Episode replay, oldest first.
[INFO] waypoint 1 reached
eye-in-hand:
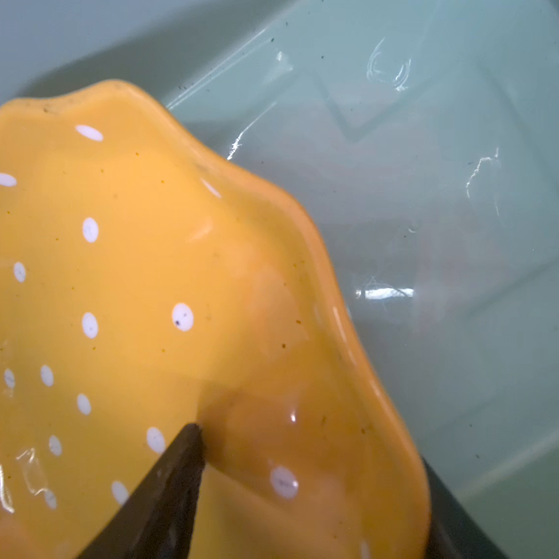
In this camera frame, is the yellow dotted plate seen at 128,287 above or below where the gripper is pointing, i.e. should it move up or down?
up
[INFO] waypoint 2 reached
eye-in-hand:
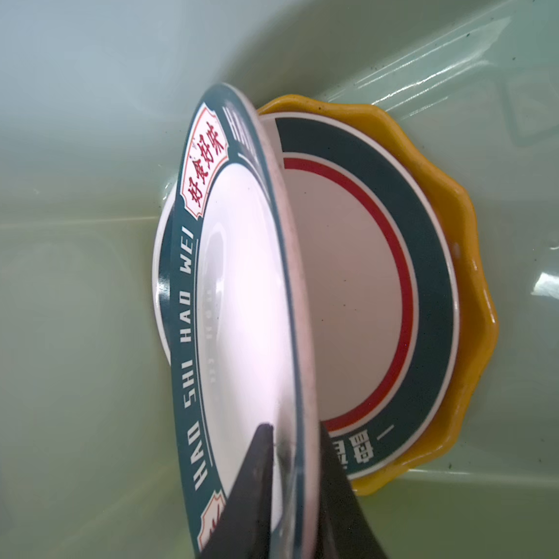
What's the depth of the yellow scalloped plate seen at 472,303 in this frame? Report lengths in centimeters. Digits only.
13.5
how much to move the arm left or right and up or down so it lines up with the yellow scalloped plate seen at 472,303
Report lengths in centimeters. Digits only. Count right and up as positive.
+7.8, +1.0
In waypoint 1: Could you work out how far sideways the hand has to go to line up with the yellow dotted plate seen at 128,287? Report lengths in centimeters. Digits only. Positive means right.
-4.9
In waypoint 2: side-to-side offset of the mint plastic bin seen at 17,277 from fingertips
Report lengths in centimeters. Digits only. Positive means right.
-13.4
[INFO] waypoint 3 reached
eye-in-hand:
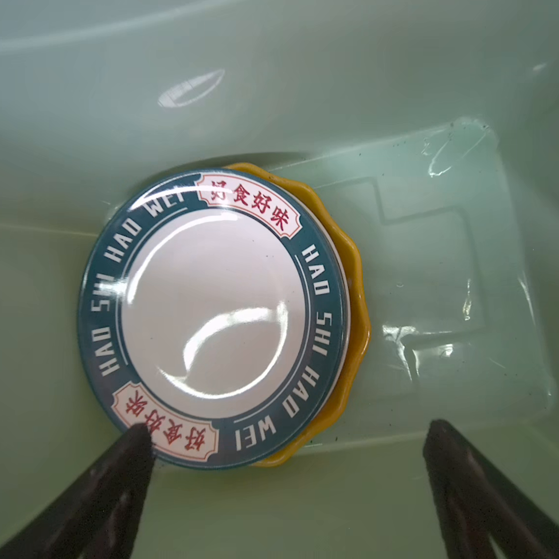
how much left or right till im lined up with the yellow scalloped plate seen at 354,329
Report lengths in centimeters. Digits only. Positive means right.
+4.6
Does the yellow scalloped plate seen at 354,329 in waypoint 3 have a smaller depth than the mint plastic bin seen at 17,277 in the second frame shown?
No.
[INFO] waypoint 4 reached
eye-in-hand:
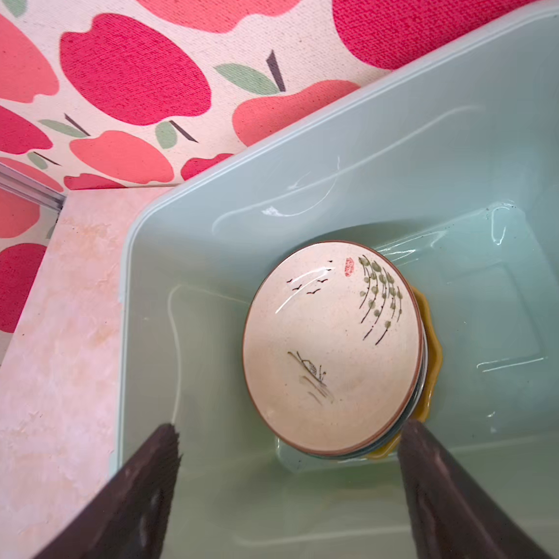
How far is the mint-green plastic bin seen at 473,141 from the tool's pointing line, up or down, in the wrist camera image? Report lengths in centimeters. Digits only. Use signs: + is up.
+4.5
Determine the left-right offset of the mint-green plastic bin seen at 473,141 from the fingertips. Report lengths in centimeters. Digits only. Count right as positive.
+14.9
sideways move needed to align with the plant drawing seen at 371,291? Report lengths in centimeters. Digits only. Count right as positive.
+8.3
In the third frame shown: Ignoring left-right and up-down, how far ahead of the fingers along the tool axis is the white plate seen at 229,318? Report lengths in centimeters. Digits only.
11.9
